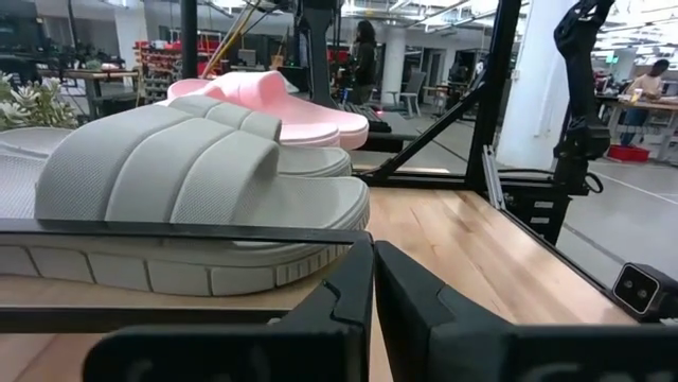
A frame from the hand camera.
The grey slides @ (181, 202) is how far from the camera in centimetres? It's about 13.8 cm away.
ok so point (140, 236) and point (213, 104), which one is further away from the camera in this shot My answer is point (213, 104).
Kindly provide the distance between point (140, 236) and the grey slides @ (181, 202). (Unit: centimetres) I get 1.9 cm.
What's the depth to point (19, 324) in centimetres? That's 13.6 cm.
